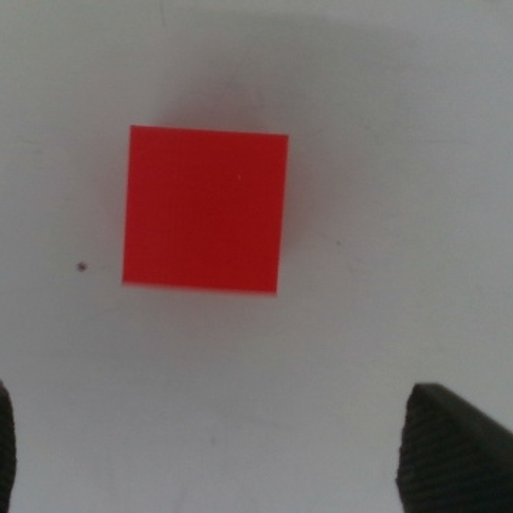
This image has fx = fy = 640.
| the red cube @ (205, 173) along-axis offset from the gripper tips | 10.0 centimetres |
